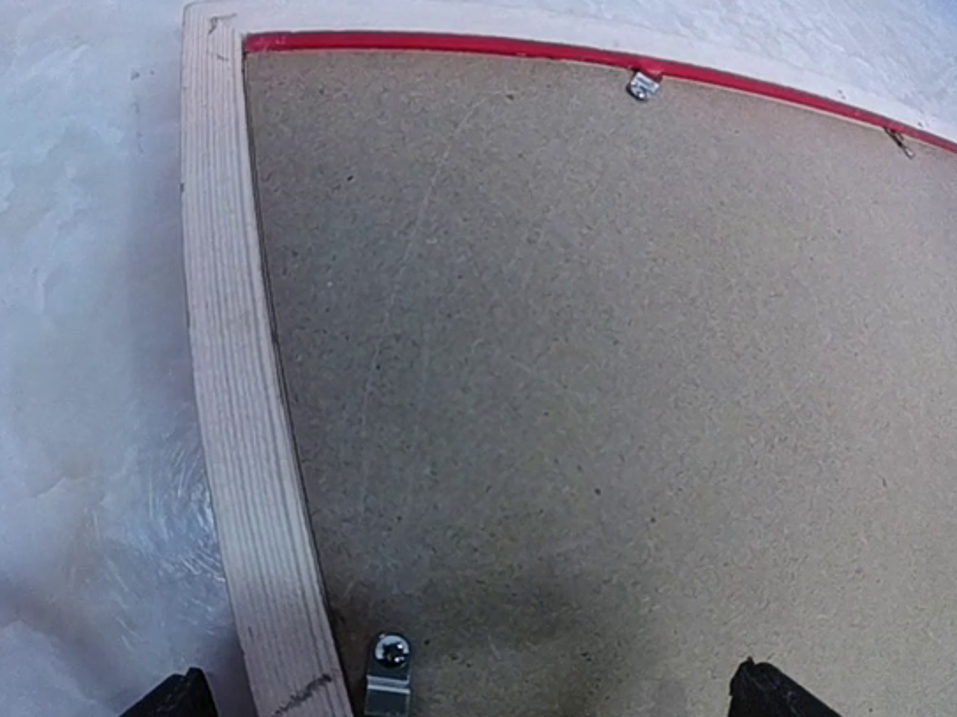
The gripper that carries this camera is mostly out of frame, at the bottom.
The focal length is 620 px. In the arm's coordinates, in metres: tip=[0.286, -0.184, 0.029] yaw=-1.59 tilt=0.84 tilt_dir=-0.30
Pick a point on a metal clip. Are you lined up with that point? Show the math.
Metal clip: at (392, 654)
Spot straight below the gripper: (440, 699)
Gap right in the picture ~ -0.010 m
Gap up in the picture ~ 0.009 m
Picture right, in the arm's axes = (cos(yaw), sin(yaw)) = (cos(-1.59), sin(-1.59)) = (-0.019, -1.000)
Picture up, in the arm's axes = (-sin(yaw), cos(yaw)) = (1.000, -0.019)
Move = gap right * picture right + gap up * picture up = -0.010 * (-0.019, -1.000) + 0.009 * (1.000, -0.019) = (0.009, 0.010) m
New position = tip + move = (0.286, -0.184) + (0.009, 0.010) = (0.295, -0.174) m
Length of the move = sqrt(0.009**2 + 0.010**2) = 0.013 m
Lined up (within 0.02 m)? 0.013 < 0.02, so yes
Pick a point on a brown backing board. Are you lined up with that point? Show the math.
Brown backing board: at (654, 377)
Spot straight below the gripper: (440, 699)
Gap right in the picture ~ 0.054 m
Gap up in the picture ~ 0.070 m
Picture right, in the arm's axes = (cos(yaw), sin(yaw)) = (cos(-1.59), sin(-1.59)) = (-0.019, -1.000)
Picture up, in the arm's axes = (-sin(yaw), cos(yaw)) = (1.000, -0.019)
Move = gap right * picture right + gap up * picture up = 0.054 * (-0.019, -1.000) + 0.070 * (1.000, -0.019) = (0.069, -0.055) m
New position = tip + move = (0.286, -0.184) + (0.069, -0.055) = (0.355, -0.239) m
Length of the move = sqrt(0.069**2 + (-0.055)**2) = 0.088 m
Lined up (within 0.02 m)? 0.088 >= 0.02, so no
